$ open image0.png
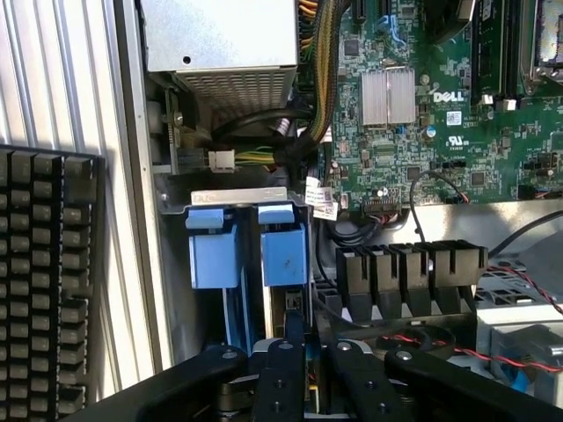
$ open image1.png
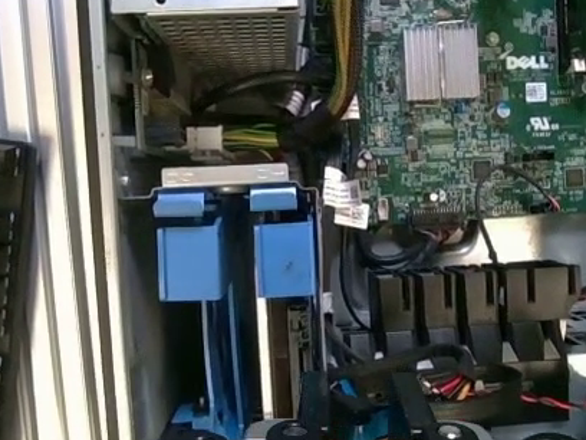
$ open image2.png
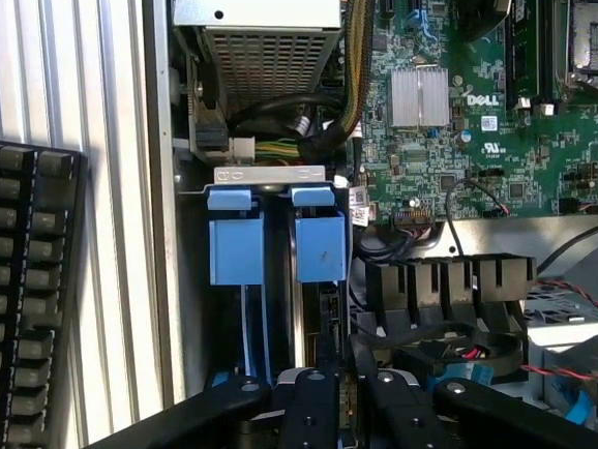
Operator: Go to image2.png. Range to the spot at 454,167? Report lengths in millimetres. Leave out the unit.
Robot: 315
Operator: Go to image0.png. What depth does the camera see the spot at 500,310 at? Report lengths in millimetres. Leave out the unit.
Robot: 239
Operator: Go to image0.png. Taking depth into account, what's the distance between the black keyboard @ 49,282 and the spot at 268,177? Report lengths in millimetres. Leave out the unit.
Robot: 211
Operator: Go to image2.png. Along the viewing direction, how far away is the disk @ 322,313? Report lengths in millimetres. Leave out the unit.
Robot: 177
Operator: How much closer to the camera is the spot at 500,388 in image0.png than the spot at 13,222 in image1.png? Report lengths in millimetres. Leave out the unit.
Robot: 255
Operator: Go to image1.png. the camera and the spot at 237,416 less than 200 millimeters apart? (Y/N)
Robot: N
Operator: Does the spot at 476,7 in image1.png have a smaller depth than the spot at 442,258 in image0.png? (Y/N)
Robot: N
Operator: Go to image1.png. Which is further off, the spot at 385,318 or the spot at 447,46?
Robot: spot at 447,46
